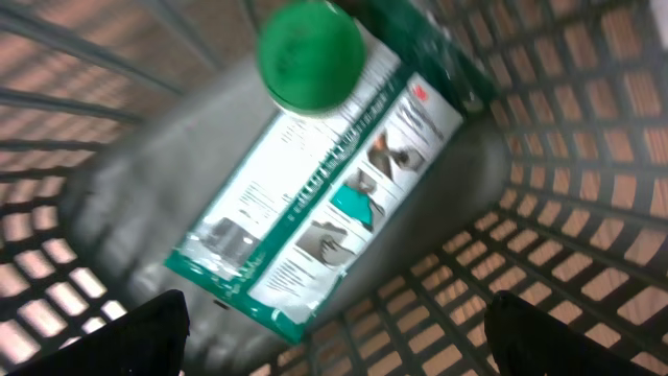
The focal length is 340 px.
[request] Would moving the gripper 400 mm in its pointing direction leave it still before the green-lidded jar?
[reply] No
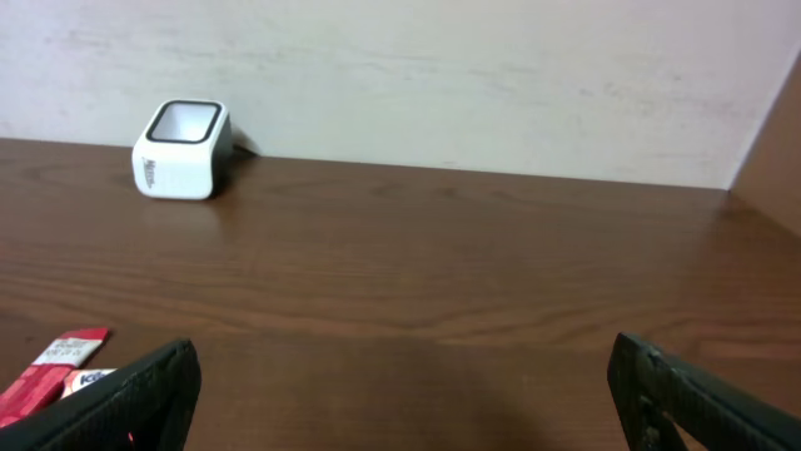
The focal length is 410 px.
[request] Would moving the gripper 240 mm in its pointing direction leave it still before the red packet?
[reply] No
